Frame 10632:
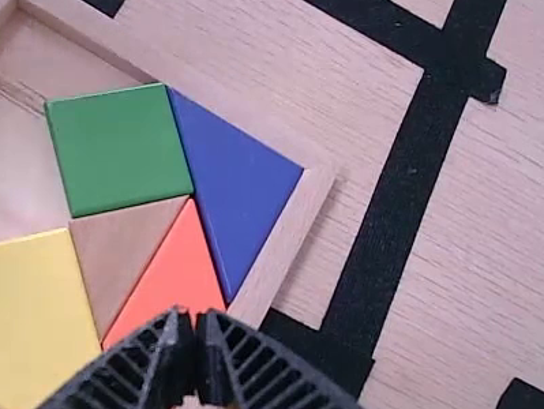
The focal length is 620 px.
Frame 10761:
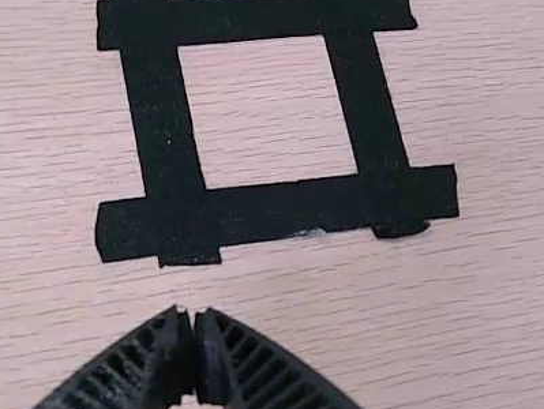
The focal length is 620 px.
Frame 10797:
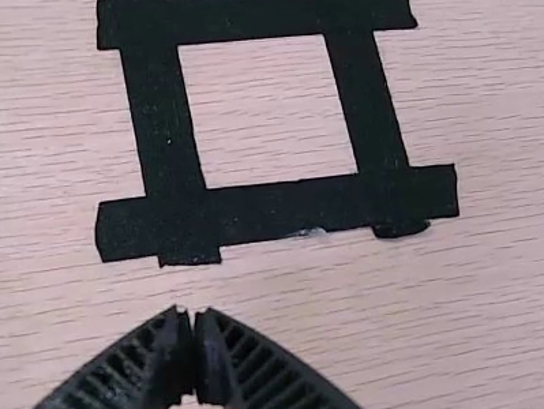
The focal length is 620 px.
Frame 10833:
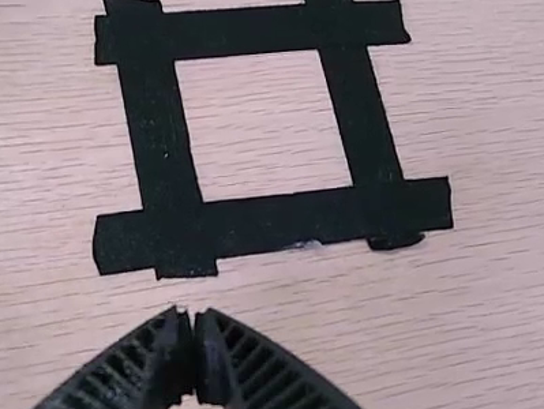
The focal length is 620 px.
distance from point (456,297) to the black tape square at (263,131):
0.08 meters
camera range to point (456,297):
0.20 meters
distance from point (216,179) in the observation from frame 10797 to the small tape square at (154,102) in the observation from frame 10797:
0.03 meters
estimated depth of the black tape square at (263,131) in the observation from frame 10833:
0.20 meters
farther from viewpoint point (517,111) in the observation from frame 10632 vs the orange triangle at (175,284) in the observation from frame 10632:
Point (517,111) in the observation from frame 10632
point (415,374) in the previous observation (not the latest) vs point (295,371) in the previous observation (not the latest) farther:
Point (415,374) in the previous observation (not the latest)
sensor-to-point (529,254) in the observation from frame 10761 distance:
0.21 meters
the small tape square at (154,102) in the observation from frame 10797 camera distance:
0.20 meters
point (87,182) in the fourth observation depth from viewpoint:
0.18 meters
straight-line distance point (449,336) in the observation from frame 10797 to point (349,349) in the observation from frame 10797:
0.03 meters
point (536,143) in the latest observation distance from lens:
0.23 meters
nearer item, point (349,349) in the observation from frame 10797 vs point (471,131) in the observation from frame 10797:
Point (349,349) in the observation from frame 10797
